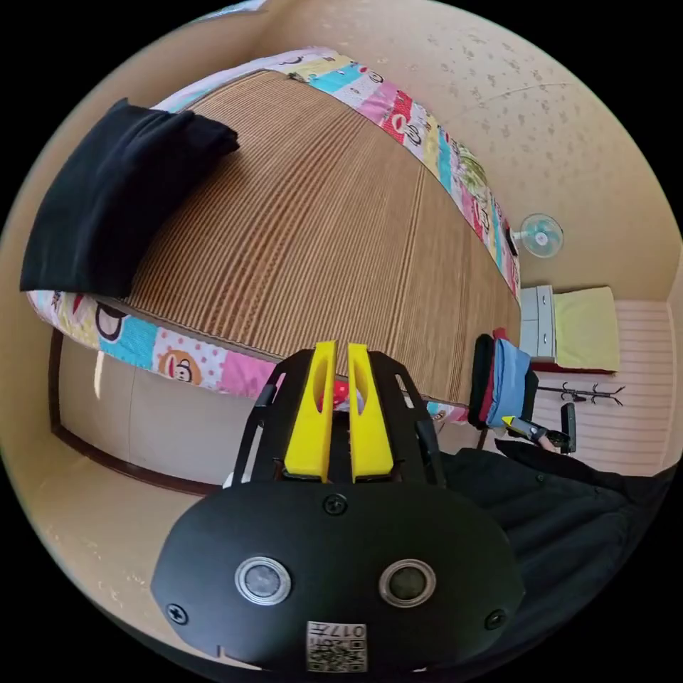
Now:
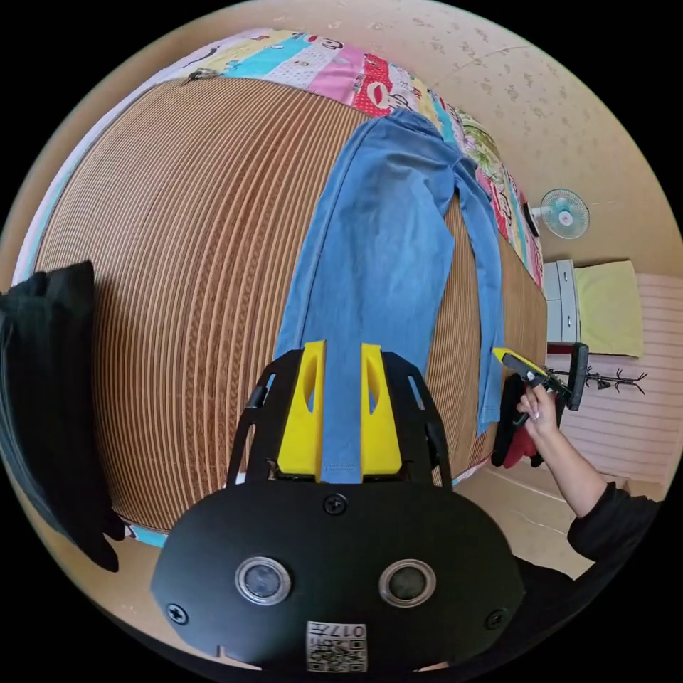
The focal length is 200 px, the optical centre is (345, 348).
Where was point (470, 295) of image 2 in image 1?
[441, 250]
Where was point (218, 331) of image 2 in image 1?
[294, 194]
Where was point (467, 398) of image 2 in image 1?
[439, 320]
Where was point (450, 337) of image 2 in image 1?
[424, 265]
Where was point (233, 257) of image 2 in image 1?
[309, 170]
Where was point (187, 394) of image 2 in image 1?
[264, 212]
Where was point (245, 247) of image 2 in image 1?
[315, 169]
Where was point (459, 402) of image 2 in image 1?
[433, 318]
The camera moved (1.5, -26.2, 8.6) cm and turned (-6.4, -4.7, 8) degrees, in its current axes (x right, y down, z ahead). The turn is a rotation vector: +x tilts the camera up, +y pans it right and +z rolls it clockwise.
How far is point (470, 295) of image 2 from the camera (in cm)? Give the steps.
Same point in image 1: (441, 250)
Lens distortion: too large to triangulate
Depth by eye ≈ 34.8 cm
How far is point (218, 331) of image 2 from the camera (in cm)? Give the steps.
Same point in image 1: (294, 194)
Lens distortion: too large to triangulate
Depth by eye ≈ 16.4 cm
